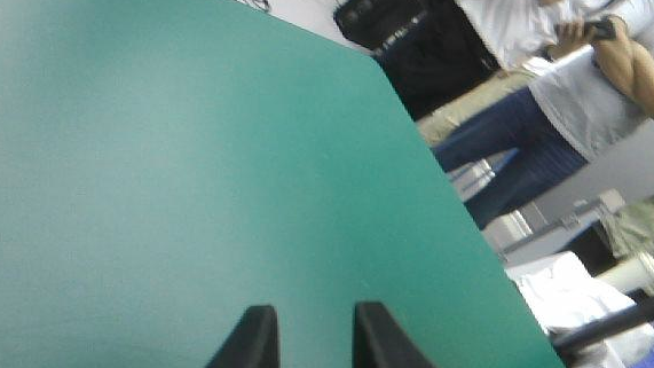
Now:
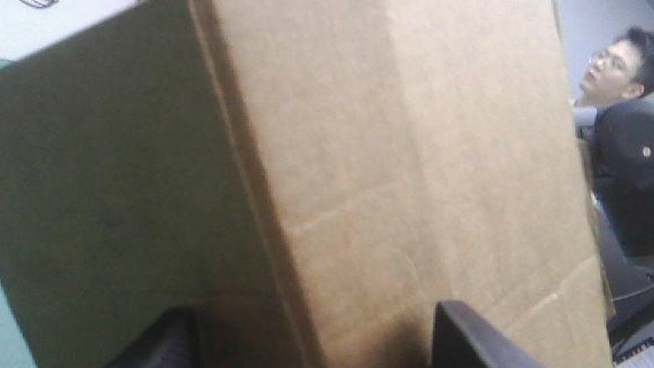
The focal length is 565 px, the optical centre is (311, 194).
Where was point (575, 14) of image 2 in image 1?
out of view
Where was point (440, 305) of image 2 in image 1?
on the gripper
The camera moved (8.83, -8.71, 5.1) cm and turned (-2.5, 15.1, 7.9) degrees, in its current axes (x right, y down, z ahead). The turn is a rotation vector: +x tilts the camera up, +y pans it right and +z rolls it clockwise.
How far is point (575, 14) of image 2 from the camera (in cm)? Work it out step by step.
Match in image 1: out of view, so can't triangulate
Estimated depth ≈ 235.9 cm
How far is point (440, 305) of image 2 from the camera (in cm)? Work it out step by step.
Match in image 1: it moves with the camera, so can't triangulate
Estimated depth ≈ 11.3 cm
